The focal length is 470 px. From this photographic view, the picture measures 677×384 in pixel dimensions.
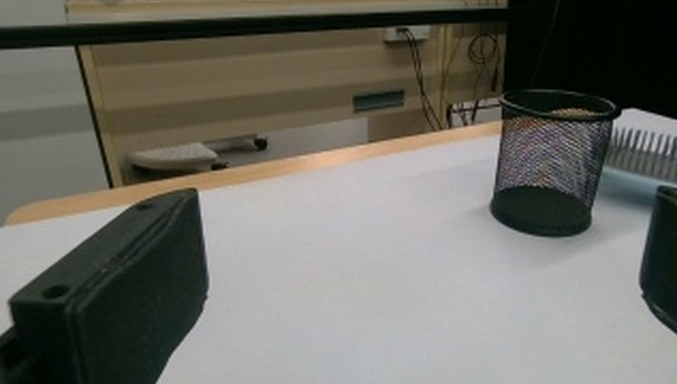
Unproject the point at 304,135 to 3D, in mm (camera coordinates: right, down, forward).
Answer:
(-174, -300, 2459)

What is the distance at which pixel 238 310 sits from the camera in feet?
0.951

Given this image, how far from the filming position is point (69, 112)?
1.276m

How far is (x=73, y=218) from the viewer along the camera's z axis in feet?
1.333

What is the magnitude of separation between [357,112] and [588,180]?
53.82 inches

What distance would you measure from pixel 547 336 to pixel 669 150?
0.235 meters

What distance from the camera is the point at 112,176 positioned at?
1.404 metres

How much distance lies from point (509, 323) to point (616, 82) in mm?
1474

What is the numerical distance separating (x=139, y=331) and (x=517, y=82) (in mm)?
1664

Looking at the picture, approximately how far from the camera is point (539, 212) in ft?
1.145

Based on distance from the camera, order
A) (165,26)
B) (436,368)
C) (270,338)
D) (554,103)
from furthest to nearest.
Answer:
(165,26), (554,103), (270,338), (436,368)

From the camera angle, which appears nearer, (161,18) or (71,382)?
(71,382)

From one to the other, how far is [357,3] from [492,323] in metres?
1.397

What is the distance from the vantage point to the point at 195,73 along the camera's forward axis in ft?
4.586

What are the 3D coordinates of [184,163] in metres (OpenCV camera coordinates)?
(-0.631, -0.121, 1.965)

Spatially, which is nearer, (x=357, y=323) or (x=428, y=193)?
(x=357, y=323)

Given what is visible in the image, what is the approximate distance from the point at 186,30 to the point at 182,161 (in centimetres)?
98.7

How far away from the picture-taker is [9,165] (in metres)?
1.269

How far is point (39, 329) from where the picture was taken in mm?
59

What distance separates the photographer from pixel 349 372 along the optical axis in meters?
0.242

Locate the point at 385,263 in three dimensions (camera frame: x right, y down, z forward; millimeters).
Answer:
(34, 50, 329)

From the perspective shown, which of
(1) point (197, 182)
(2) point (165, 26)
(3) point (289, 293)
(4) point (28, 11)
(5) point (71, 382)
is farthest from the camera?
(4) point (28, 11)

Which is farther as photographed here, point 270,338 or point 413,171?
point 413,171
